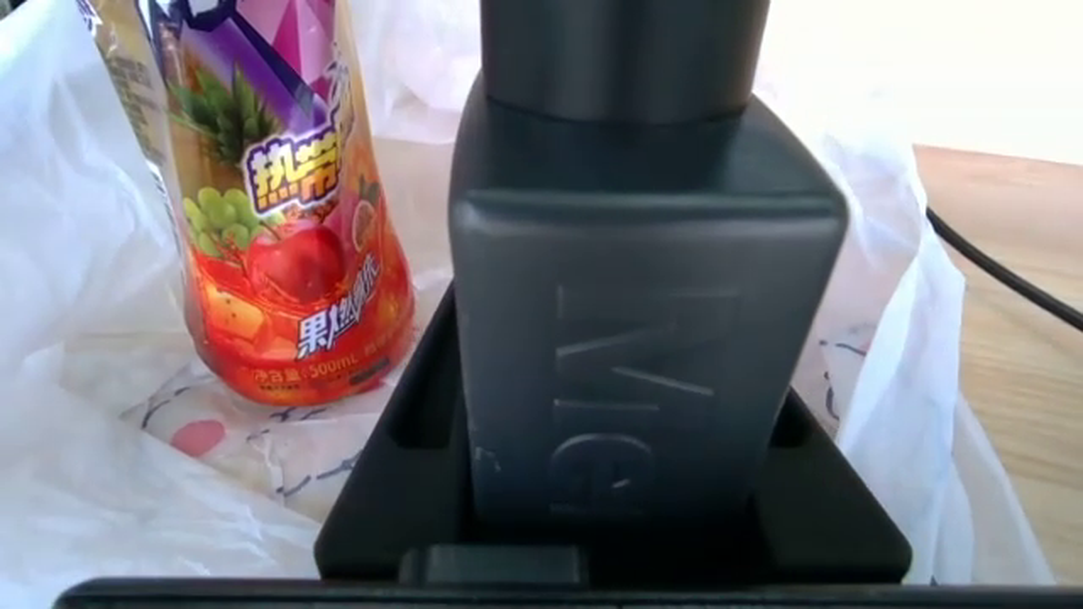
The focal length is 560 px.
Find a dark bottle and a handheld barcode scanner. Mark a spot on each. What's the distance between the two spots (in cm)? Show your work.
Dark bottle: at (648, 210), depth ≈ 5.0 cm
Handheld barcode scanner: at (599, 467), depth ≈ 6.7 cm
Offset in the image plane ≈ 2.8 cm
Depth offset = 6.7 - 5.0 = 1.7 cm
Distance = sqrt(offset in the image plane^2 + depth offset^2) = sqrt(2.8^2 + 1.7^2) = 3.3 cm
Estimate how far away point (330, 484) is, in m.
0.148
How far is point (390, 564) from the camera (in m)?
0.065
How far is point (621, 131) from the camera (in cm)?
6.0
